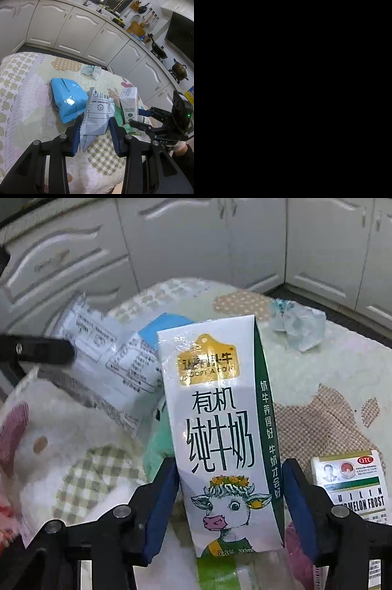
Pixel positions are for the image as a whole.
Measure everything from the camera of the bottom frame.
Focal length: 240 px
From the viewpoint of this photo, the milk carton at (220, 438) is 10.4 cm away.
From the lens, point (152, 310) is about 35.2 cm away.
Point (105, 303) appears at a camera distance of 71.9 cm.
The depth of point (288, 369) minus the depth of point (275, 431) comes out to 12.3 cm.
Of the two, point (101, 481) and point (352, 274), the farther is point (352, 274).
Along the camera's viewing axis, point (102, 467) is 19.2 cm out.
